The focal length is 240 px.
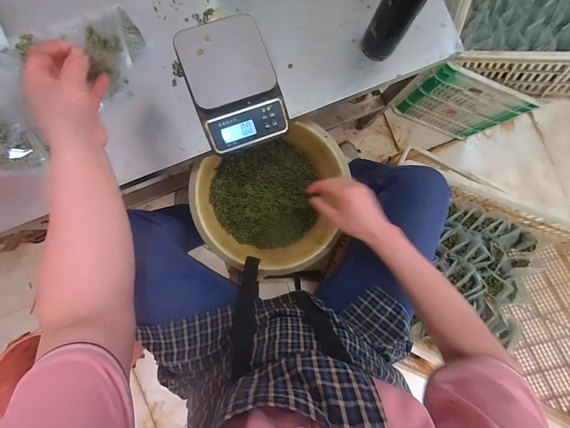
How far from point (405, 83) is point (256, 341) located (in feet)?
2.357

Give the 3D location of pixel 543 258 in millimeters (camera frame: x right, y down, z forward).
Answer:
(746, 129, 697)

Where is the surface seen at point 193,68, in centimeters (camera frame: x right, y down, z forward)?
(-15.5, -24.6, 40.8)

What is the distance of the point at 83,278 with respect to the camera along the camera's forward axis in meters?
0.284

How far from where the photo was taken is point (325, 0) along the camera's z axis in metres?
0.497

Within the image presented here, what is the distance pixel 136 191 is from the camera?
0.644 metres

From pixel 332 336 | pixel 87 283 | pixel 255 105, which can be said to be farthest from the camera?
pixel 255 105

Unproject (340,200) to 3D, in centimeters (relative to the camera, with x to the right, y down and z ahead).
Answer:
(8.8, -2.2, 38.0)

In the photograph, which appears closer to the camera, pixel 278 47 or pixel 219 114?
pixel 219 114

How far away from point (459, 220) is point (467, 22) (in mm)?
563

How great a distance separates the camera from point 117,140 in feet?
1.663

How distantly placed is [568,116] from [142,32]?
166.7 cm

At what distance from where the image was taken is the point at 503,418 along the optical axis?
0.256 metres

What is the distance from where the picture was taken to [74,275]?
280 mm

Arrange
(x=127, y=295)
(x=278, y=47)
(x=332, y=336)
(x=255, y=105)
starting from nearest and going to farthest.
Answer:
1. (x=127, y=295)
2. (x=332, y=336)
3. (x=255, y=105)
4. (x=278, y=47)

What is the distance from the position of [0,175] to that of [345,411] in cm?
65.4

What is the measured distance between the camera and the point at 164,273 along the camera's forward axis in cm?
41.6

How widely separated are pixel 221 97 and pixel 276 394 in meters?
0.425

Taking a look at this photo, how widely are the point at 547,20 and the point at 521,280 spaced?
2.310 ft

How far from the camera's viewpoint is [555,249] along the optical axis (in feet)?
2.235

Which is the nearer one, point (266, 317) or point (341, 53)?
point (266, 317)

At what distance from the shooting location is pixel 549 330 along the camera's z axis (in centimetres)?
66.5

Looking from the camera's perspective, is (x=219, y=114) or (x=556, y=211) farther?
(x=556, y=211)
